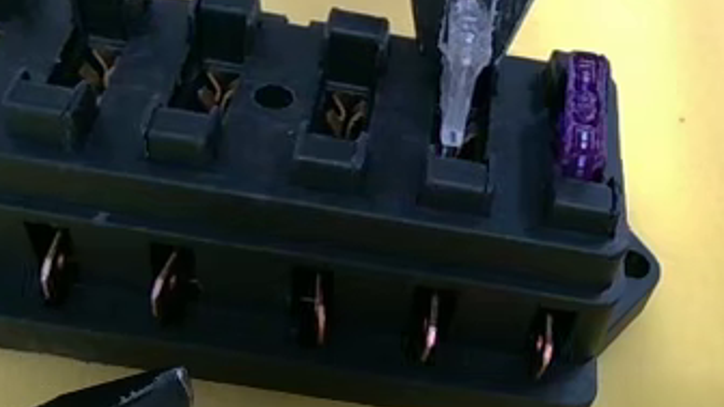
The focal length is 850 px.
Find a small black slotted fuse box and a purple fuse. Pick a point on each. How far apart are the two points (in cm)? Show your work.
Small black slotted fuse box: at (115, 171), depth ≈ 9.4 cm
Purple fuse: at (580, 160), depth ≈ 9.7 cm
Offset across the image ≈ 5.3 cm
Depth offset = 9.7 − 9.4 = 0.3 cm
Total distance = √(offset across the image² + depth offset²) = √(5.3² + 0.3²) = 5.3 cm
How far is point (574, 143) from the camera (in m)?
0.10
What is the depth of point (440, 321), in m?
0.11
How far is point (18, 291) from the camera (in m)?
0.11
